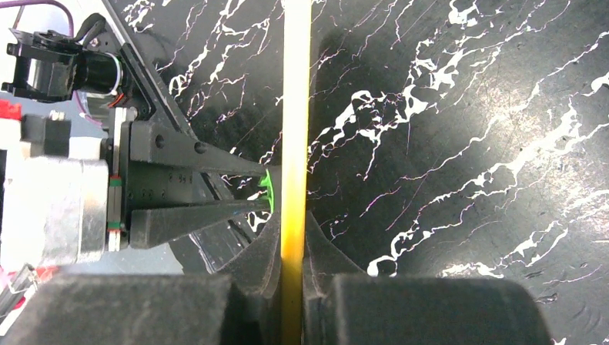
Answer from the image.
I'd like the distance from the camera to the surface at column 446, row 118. 30.5 cm
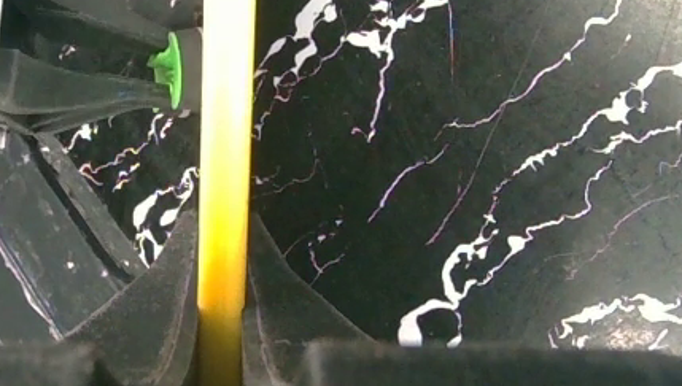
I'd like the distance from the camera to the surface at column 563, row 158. 30.3 cm
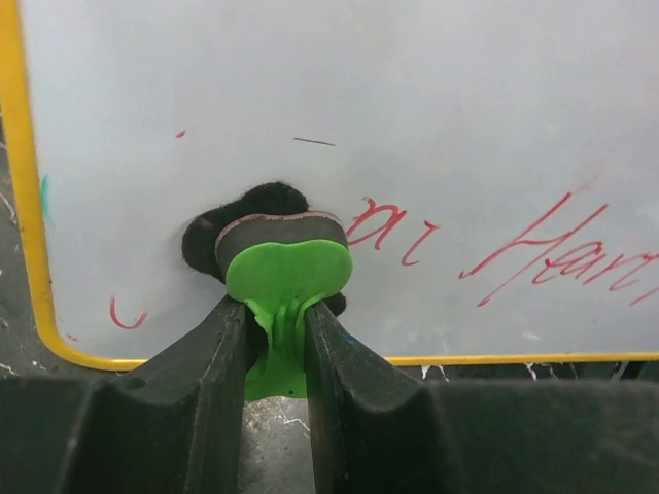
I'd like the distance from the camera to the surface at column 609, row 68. 12.0 cm
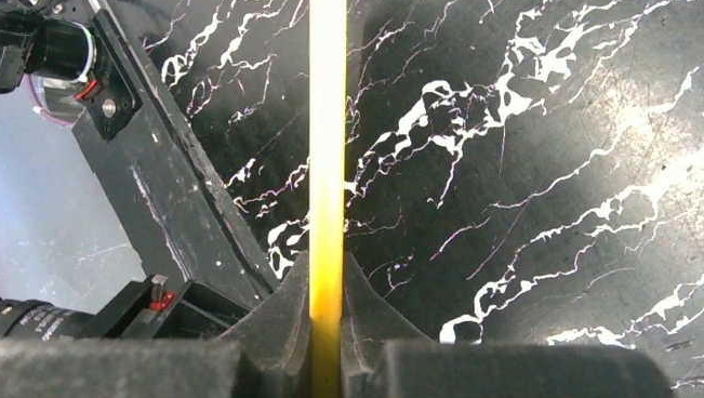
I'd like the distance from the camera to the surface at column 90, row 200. 53.1 cm
